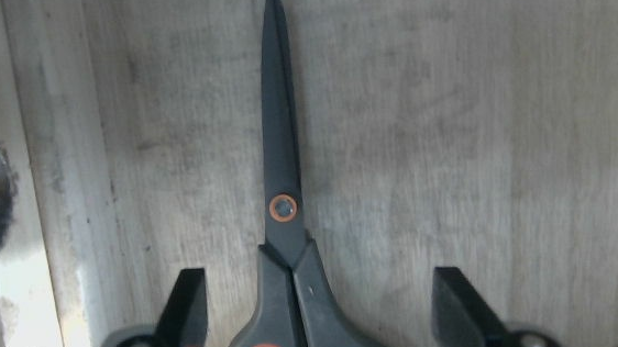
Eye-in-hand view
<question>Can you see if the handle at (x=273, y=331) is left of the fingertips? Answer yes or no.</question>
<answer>Yes</answer>
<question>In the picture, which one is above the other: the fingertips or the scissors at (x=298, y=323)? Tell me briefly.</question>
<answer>In the picture, the fingertips are above the scissors at (x=298, y=323).</answer>
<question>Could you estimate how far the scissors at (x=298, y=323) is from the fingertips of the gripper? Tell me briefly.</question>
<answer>Roughly 4.7 centimetres.</answer>
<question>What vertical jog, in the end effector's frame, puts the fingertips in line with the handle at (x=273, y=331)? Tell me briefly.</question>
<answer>It's 3.5 centimetres down.</answer>
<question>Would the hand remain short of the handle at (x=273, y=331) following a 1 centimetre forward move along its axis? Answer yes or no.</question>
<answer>Yes</answer>
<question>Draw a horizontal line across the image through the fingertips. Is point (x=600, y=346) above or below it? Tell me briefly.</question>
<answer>In the image, point (x=600, y=346) is below the fingertips.</answer>
